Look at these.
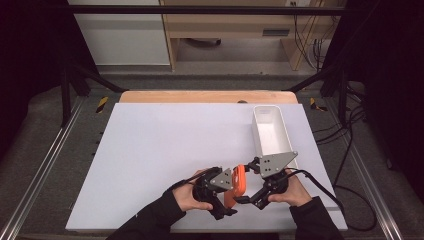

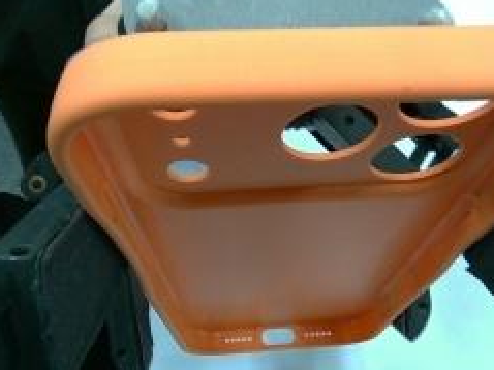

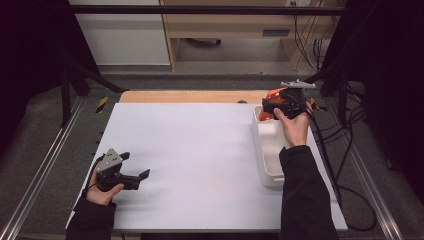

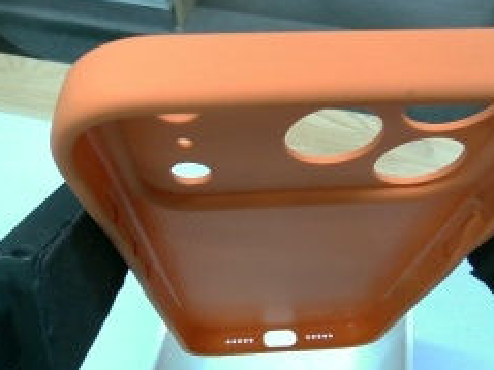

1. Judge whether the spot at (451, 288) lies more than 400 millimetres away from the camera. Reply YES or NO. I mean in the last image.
NO
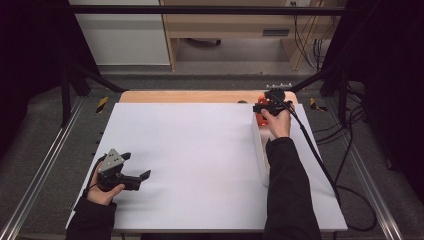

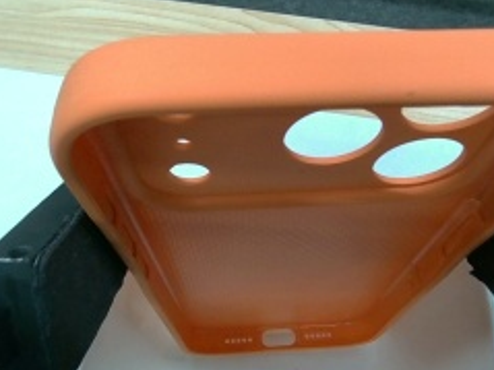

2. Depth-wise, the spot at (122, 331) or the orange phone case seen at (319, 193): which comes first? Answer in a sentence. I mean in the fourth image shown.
That would be the orange phone case seen at (319, 193).
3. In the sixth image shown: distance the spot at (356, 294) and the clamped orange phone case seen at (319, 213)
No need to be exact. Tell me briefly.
Best guess: 69 millimetres.
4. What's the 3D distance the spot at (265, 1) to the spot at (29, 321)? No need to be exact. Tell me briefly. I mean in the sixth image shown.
Roughly 1251 millimetres.
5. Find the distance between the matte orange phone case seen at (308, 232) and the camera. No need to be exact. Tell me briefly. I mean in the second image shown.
Looks like 88 millimetres.
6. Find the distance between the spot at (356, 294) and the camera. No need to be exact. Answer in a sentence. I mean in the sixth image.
It's 143 millimetres away.
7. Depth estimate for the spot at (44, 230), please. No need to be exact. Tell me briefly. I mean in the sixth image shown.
Somewhere near 72 millimetres.
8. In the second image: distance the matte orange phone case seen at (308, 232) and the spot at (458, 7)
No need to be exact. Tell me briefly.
Somewhere around 447 millimetres.
